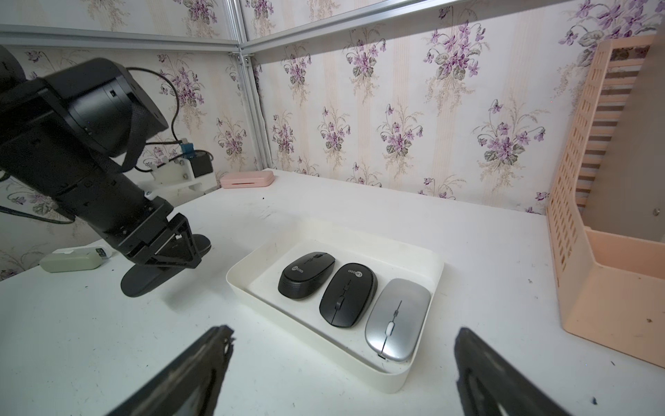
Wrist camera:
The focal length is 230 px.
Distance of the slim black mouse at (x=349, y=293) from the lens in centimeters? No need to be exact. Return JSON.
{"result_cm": 31}

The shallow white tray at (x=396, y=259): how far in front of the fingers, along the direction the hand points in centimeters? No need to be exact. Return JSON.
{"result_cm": 24}

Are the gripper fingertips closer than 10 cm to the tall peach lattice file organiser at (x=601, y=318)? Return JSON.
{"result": false}

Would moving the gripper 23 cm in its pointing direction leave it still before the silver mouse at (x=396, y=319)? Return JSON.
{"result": false}

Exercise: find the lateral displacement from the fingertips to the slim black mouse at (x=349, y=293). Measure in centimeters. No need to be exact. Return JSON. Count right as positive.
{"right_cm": 2}

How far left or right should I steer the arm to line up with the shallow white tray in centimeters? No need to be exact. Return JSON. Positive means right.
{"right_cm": 10}

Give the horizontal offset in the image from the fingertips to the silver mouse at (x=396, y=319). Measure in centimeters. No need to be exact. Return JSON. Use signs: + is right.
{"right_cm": 7}

